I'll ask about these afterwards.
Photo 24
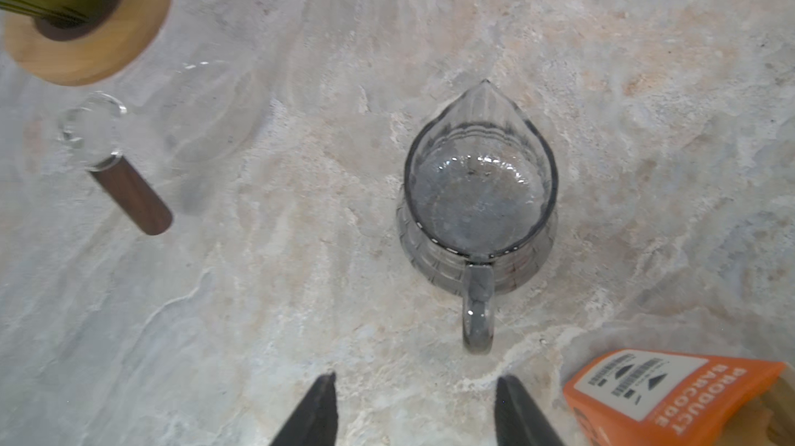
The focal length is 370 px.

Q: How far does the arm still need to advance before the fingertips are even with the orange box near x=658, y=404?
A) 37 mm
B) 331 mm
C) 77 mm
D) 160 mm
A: A)
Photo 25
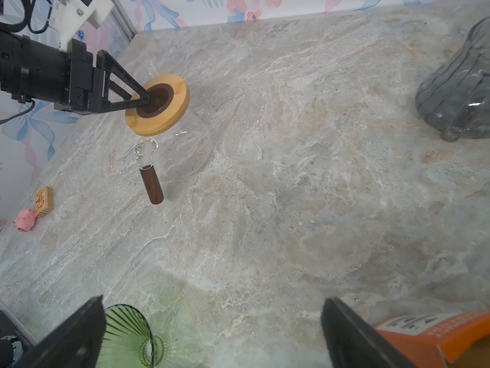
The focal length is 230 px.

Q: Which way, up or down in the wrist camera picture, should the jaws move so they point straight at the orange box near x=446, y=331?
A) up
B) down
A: B)
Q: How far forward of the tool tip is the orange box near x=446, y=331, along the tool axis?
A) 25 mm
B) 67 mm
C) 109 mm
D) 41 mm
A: A)
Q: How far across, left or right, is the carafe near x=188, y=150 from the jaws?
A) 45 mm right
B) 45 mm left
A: B)
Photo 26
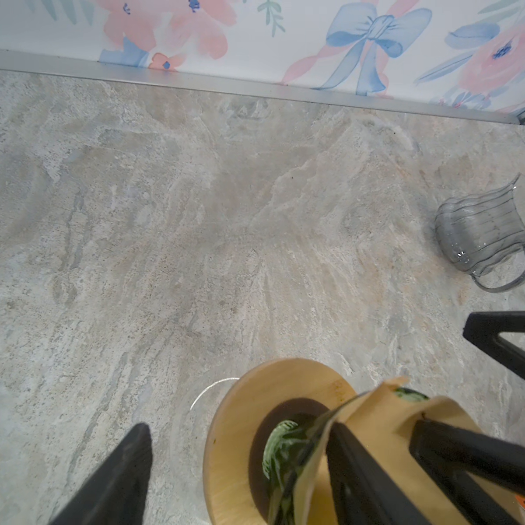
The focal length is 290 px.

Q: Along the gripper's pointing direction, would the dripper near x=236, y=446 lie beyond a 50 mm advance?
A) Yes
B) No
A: B)
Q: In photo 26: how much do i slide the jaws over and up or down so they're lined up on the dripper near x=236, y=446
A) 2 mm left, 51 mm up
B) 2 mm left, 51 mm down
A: B)
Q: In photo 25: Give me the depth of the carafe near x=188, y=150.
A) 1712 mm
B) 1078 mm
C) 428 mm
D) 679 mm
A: C)
